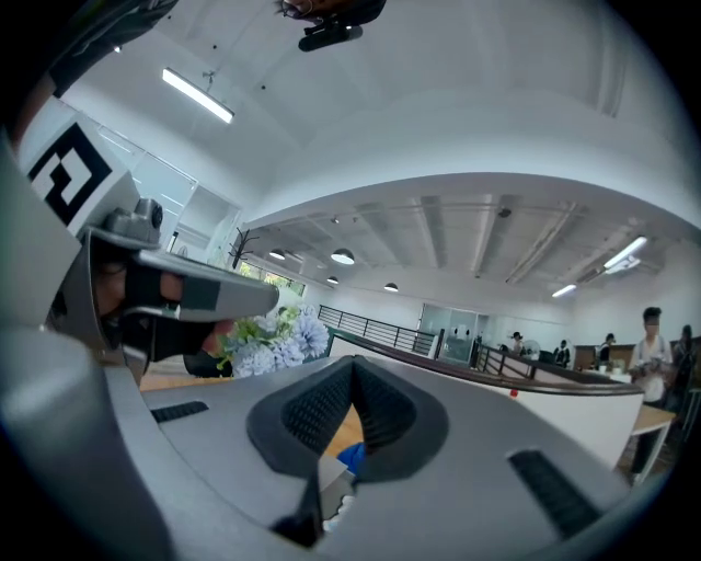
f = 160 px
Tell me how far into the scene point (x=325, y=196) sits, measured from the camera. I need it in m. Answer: About 1.54 m
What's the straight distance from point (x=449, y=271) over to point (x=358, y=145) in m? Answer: About 5.90 m
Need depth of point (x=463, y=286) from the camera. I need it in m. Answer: About 5.85 m
